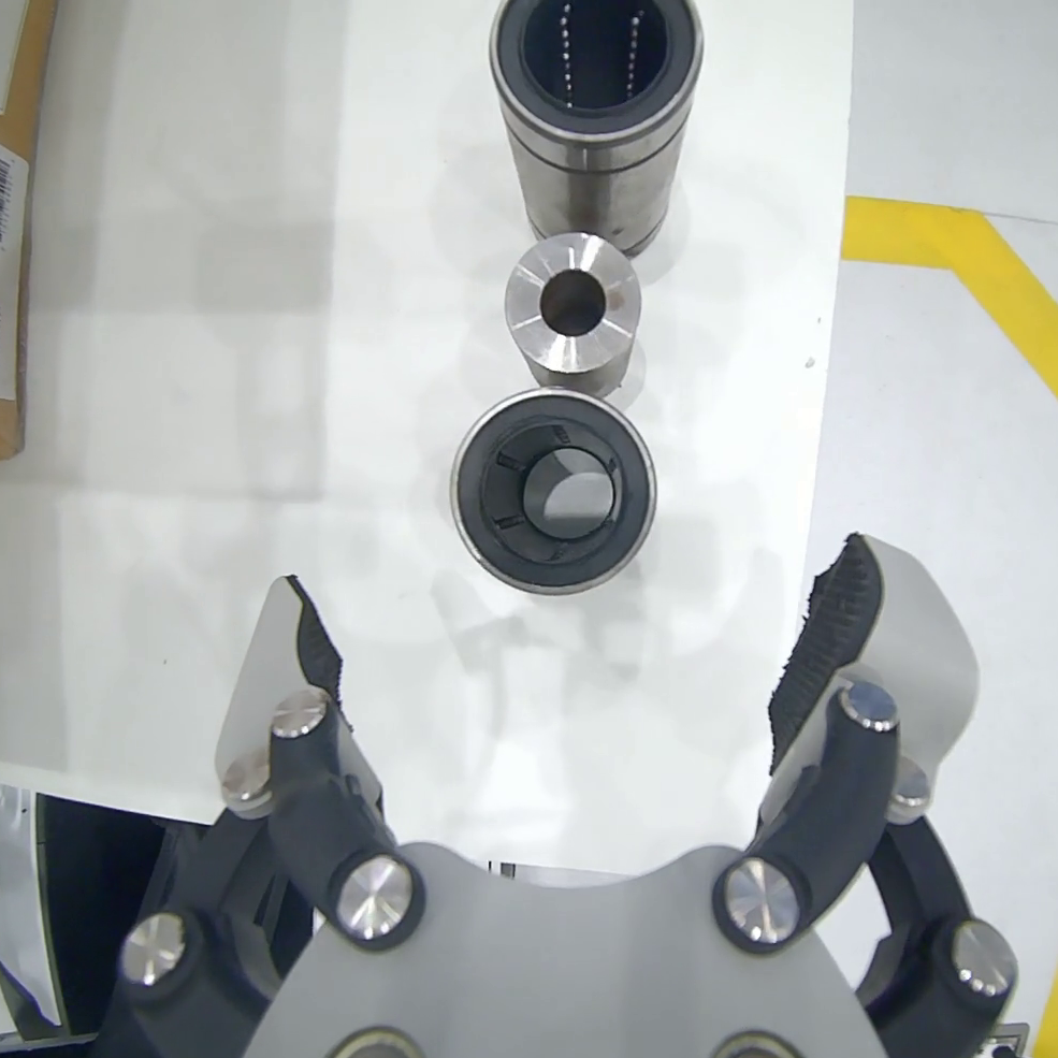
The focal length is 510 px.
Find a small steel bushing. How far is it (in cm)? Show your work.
Position in the image: (571, 315)
Endpoints: (506, 297), (637, 324)
Span in the image = sqrt((637 - 506)^2 + (324 - 297)^2) = 134 px
Physical span: about 3.7 cm
Distance from the camera = focal length * physical span / span in the image = 510 * 3.7 / 134 = 14.1 cm
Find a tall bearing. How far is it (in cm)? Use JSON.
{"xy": [594, 116], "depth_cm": 11.7}
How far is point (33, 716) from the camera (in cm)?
21.1
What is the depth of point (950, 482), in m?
0.757
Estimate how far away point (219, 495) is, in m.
0.200
